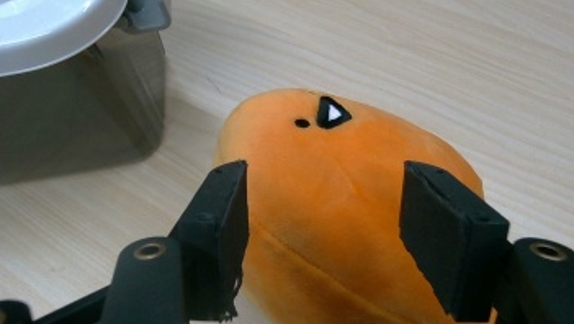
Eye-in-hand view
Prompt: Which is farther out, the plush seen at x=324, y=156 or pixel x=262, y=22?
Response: pixel x=262, y=22

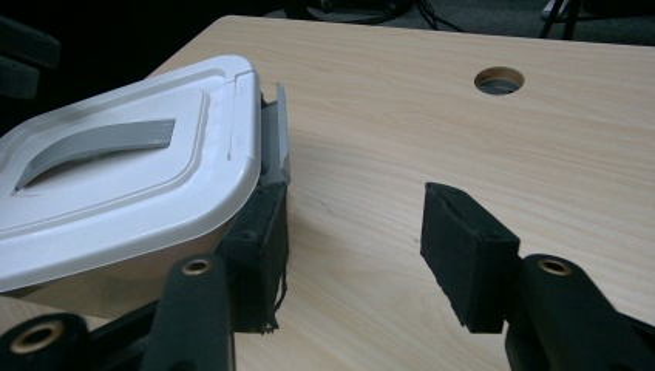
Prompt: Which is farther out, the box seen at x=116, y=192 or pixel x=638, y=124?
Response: pixel x=638, y=124

